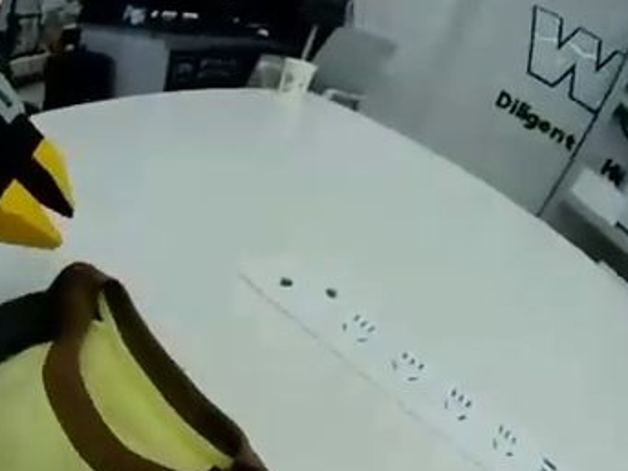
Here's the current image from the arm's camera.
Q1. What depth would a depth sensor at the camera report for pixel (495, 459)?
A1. It's 189 mm away.

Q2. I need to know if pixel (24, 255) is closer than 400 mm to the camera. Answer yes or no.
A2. yes

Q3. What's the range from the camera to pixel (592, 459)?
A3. That's 206 mm.

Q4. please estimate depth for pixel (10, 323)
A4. About 162 mm from the camera.

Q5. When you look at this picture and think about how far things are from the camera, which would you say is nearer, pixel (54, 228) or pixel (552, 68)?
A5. Pixel (54, 228) is closer to the camera.

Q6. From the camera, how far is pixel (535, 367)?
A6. Around 278 mm.

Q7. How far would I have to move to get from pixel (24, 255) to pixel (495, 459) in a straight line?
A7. Just about 344 mm.

